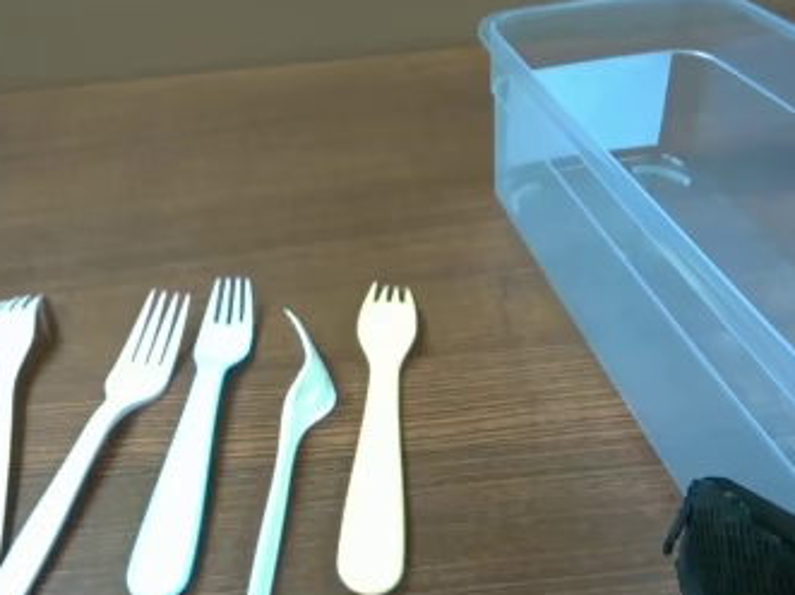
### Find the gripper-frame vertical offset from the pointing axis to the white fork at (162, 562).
down 144 mm

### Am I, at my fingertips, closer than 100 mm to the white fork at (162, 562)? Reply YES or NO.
NO

